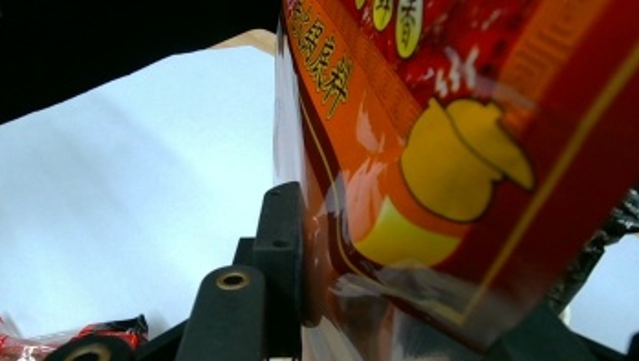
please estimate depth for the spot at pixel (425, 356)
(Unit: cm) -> The spot at pixel (425, 356) sits about 6.5 centimeters away.
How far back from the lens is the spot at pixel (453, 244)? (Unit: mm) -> Maybe 49 millimeters.
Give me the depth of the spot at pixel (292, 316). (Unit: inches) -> Close to 3.2 inches.
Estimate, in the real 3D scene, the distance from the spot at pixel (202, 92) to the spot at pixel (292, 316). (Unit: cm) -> That's roughly 51.4 centimeters.
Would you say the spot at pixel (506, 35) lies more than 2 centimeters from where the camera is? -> Yes.
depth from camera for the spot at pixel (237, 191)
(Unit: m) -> 0.410 meters, roughly.
